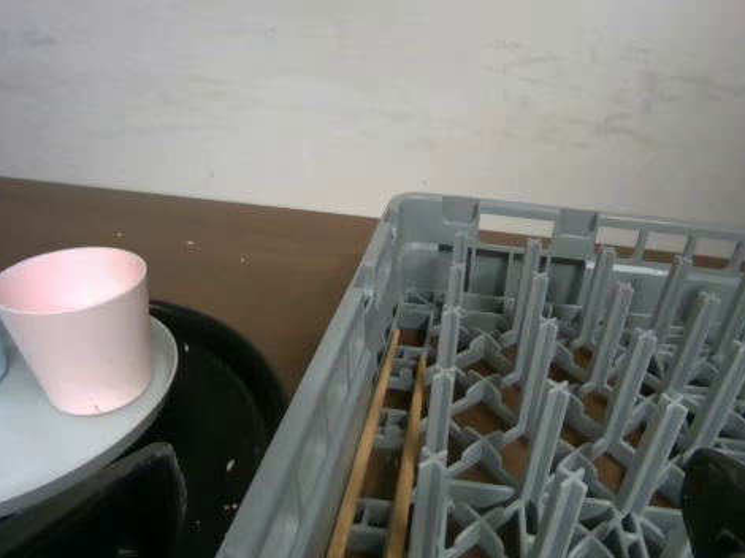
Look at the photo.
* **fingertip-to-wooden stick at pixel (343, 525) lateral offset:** 0.040 m left
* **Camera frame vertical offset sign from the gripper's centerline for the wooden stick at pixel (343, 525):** down
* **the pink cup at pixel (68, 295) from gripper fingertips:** 0.318 m
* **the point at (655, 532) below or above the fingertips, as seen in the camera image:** below
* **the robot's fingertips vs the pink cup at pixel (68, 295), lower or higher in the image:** lower
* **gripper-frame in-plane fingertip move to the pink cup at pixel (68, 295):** 0.225 m left; 0.069 m down
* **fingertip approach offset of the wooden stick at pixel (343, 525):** 0.105 m
